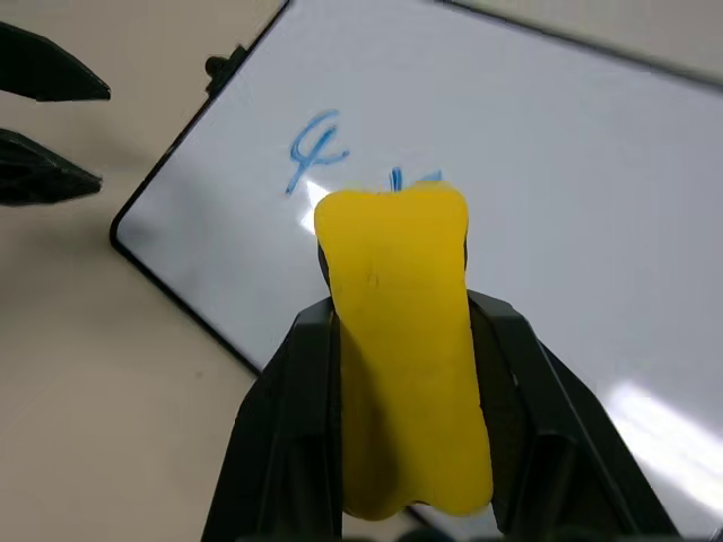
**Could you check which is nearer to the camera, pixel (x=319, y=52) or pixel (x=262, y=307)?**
Of pixel (x=319, y=52) and pixel (x=262, y=307), nearest the camera position is pixel (x=262, y=307).

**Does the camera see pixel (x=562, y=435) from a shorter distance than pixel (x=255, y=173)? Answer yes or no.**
Yes.

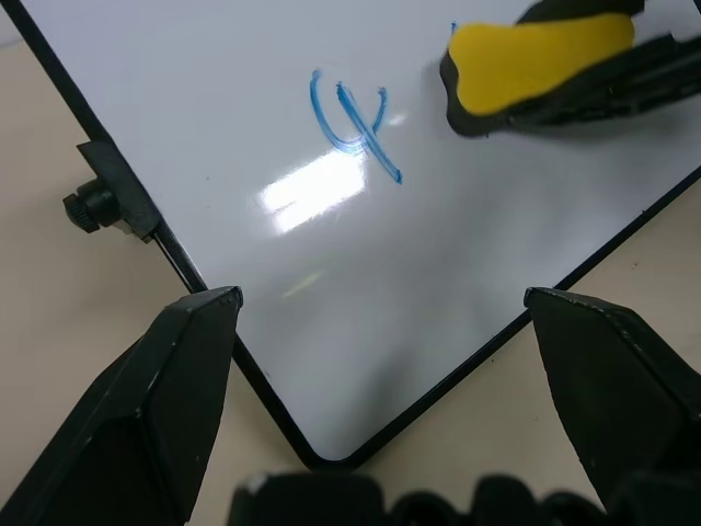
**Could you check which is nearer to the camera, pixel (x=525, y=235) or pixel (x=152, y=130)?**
Of pixel (x=525, y=235) and pixel (x=152, y=130), nearest the camera position is pixel (x=152, y=130).

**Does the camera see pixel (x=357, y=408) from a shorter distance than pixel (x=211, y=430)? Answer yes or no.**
No.

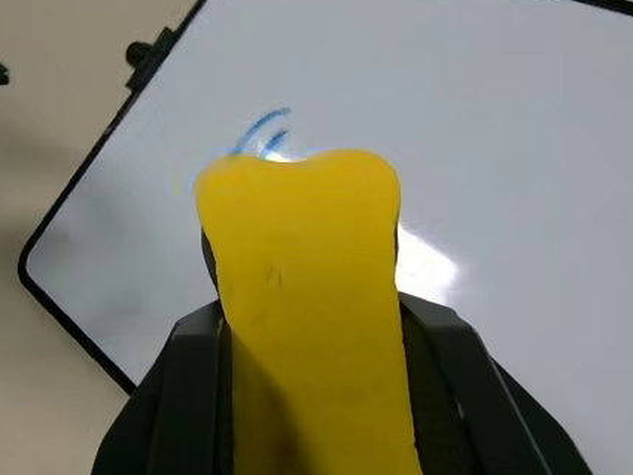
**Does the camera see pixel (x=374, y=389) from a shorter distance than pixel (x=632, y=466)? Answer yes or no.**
Yes.

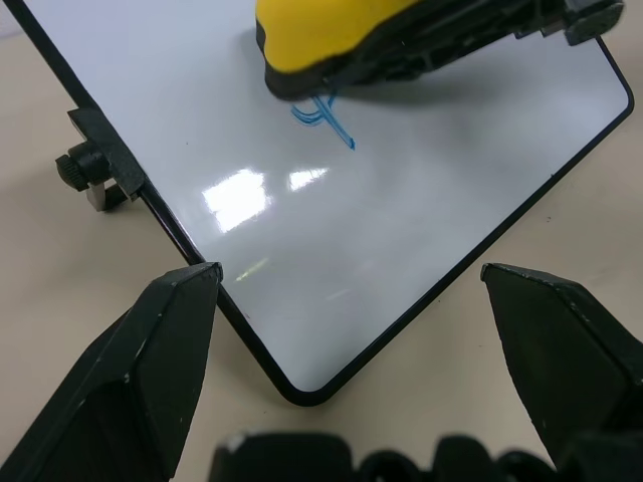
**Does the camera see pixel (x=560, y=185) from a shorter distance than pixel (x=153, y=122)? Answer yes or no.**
No.

